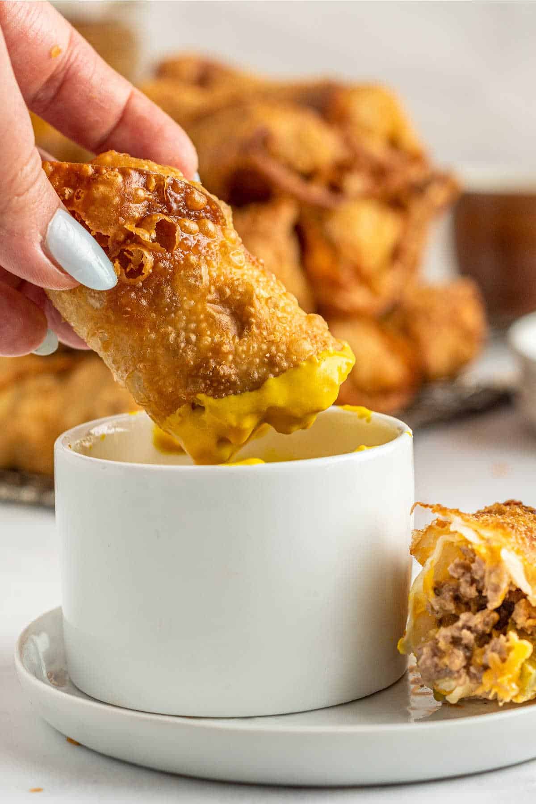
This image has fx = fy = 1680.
> Judging by the image, how wide do you think the white ceramic ramekin near <234, 567> is? Use inches.
3.1 in
> Is the fried egg roll near <193, 310>'s width under 3 in? Yes or no?
Yes.
> What's your best estimate of how long the fried egg roll near <193, 310> is? Use inches.
Probably 3.3 in.
